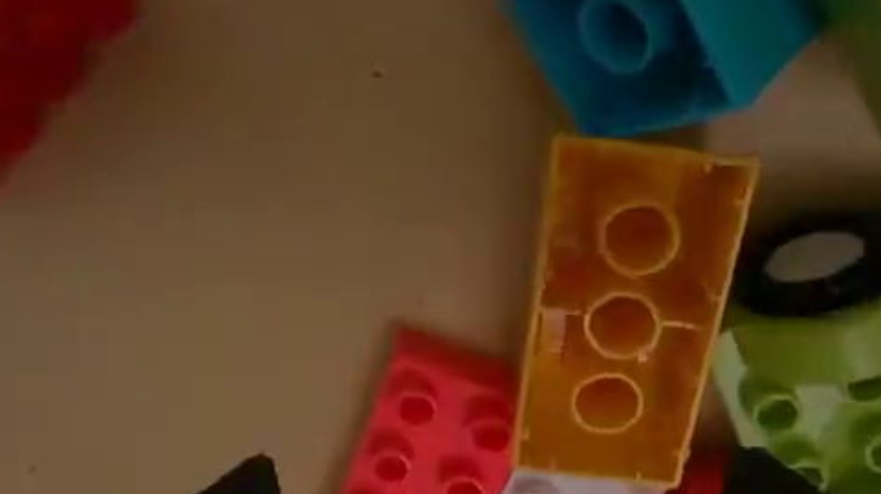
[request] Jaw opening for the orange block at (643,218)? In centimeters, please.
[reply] 3.1 centimetres
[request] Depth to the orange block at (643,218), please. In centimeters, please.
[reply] 11.7 centimetres
